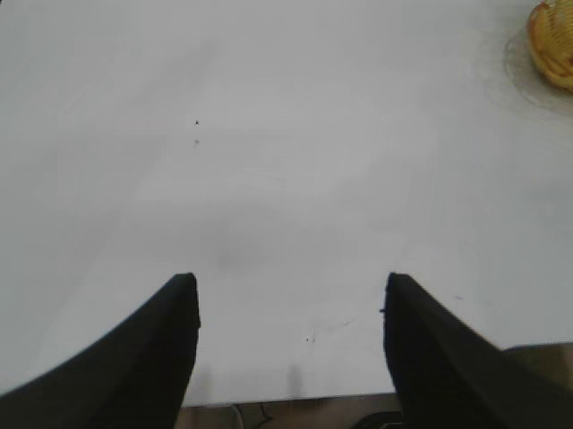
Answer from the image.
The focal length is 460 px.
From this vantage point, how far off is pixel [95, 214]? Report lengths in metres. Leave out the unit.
0.377

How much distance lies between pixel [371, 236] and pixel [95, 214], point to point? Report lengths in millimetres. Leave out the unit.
223

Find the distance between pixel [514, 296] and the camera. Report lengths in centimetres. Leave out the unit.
34.0

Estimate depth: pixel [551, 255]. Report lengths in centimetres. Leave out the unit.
35.1

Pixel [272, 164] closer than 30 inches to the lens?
Yes

